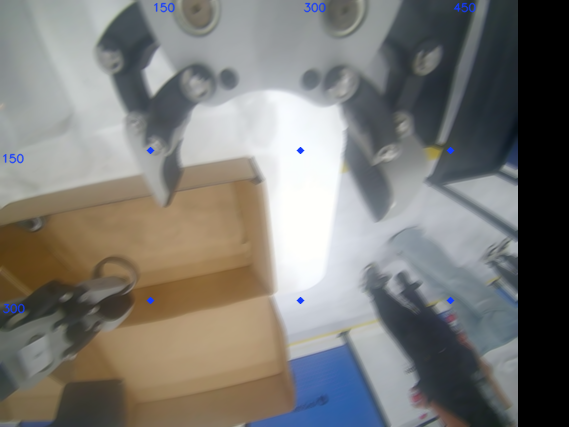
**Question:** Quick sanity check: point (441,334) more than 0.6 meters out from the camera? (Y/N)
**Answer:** Y.

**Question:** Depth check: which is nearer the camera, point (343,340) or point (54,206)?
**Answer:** Point (54,206).

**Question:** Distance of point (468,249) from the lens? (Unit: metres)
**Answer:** Around 2.02 meters.

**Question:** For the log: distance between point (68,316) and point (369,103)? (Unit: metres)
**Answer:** Around 0.26 meters.

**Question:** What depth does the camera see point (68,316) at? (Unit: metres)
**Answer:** Around 0.15 meters.

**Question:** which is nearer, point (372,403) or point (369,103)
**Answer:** Point (369,103).

